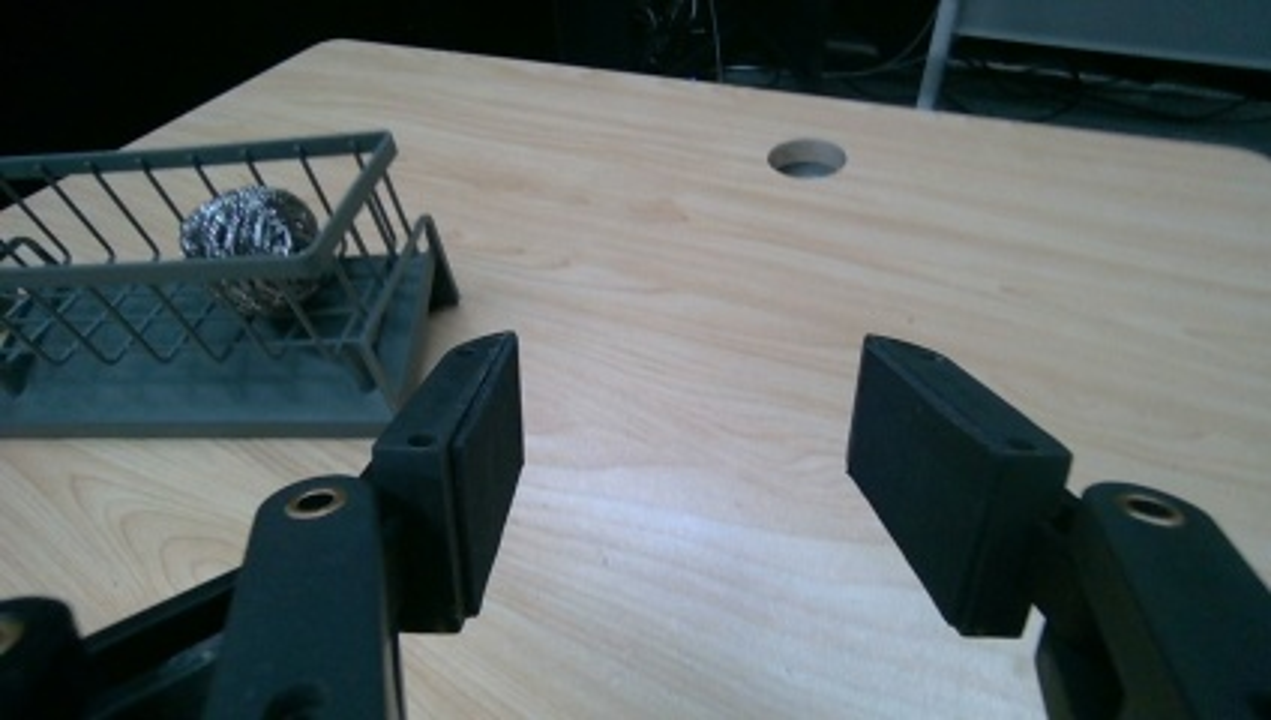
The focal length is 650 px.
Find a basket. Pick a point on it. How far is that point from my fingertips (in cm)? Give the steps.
Where the fingertips would meet: at (686, 397), depth ≈ 11.2 cm
Basket: at (109, 274), depth ≈ 24.0 cm
Ahead = object depth - fingertip depth = 24.0 - 11.2 = 12.8 cm
Right of the fingertips ≈ -20.4 cm
Down from the fingertips ≈ -3.8 cm
Distance = sqrt(ahead^2 + right^2 + down^2) = sqrt(12.8^2 + (-20.4)^2 + (-3.8)^2) = 24.4 cm
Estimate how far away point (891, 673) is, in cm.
21.0
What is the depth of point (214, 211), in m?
0.26
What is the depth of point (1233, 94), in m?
1.66
